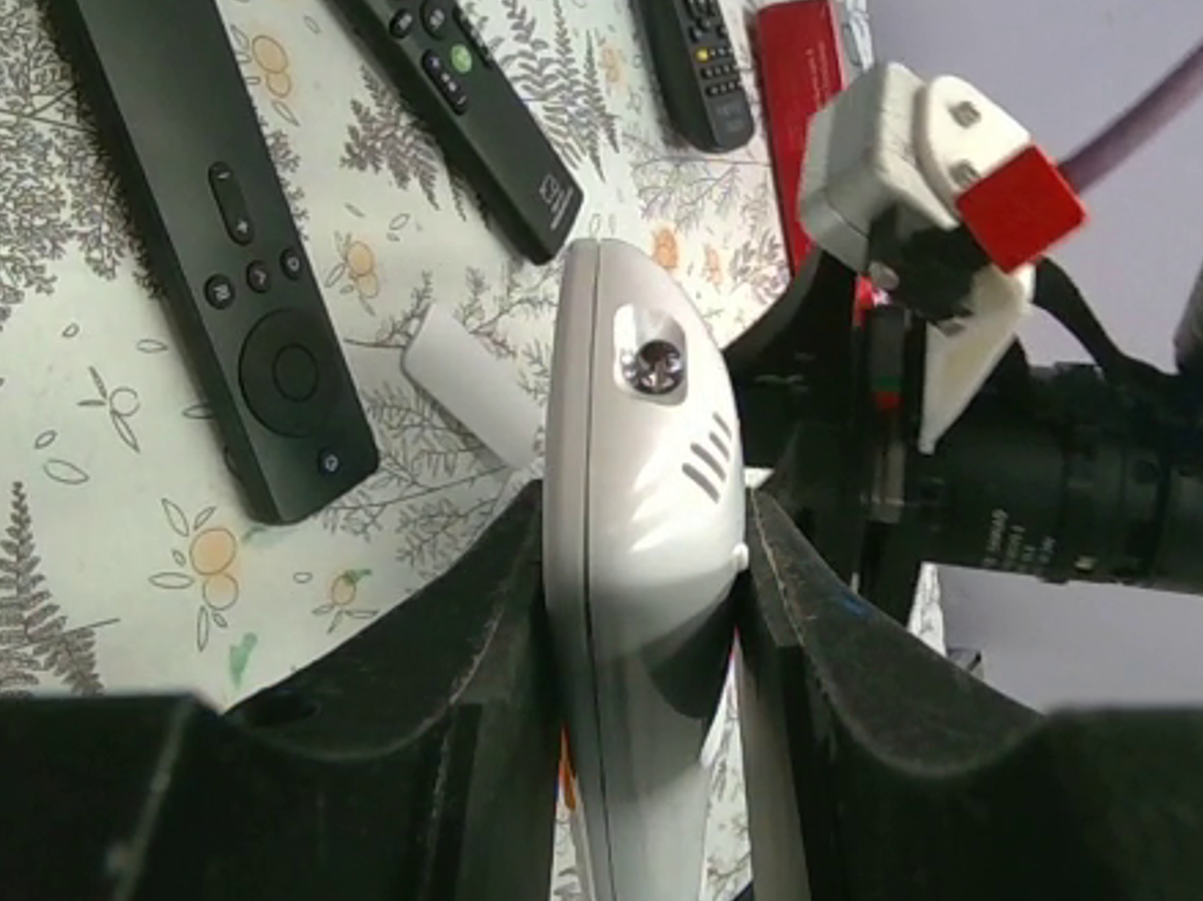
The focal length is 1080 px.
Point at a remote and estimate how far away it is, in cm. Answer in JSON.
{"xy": [141, 31], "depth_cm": 24.0}
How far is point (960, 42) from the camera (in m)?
0.778
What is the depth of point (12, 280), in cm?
22.2
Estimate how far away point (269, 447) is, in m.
0.259
